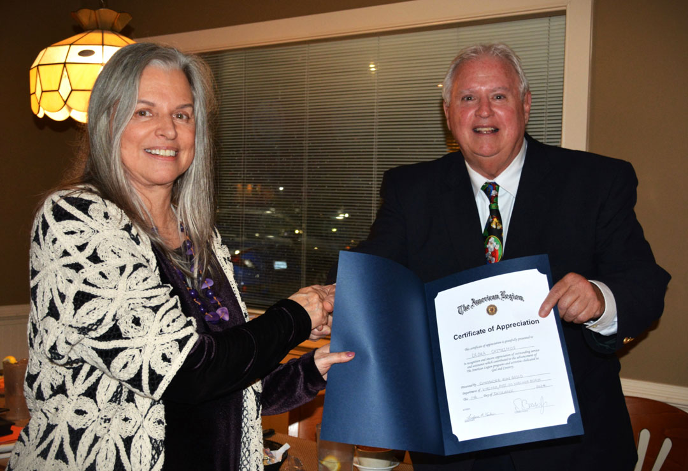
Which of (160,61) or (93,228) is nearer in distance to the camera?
(93,228)

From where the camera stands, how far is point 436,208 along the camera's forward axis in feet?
5.99

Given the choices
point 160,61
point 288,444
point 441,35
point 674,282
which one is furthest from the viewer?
point 441,35

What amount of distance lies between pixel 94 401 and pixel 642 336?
264 cm

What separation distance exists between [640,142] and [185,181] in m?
2.29

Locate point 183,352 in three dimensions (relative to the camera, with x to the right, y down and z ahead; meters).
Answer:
(-0.32, 0.24, 1.12)

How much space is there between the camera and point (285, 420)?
2.59 meters

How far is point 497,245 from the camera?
170cm

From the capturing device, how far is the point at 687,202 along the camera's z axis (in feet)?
8.91

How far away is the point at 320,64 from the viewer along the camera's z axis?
3.78m

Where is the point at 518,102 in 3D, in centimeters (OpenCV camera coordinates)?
(58, -44, 185)

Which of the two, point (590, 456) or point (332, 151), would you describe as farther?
point (332, 151)

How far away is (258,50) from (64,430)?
3.33m

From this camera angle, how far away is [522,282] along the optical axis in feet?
4.20

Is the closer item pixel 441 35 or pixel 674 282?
pixel 674 282

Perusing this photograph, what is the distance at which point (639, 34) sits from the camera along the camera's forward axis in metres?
2.77

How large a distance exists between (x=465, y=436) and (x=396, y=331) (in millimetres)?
275

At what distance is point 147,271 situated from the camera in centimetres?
117

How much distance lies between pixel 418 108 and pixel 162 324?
8.84 ft

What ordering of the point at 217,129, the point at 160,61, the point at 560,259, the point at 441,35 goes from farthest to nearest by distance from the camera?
the point at 217,129 > the point at 441,35 > the point at 560,259 > the point at 160,61

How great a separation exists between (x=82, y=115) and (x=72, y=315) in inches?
75.2

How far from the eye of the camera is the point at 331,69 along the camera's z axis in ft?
12.3

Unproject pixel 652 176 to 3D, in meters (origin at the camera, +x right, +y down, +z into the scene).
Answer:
(1.53, -0.29, 2.77)
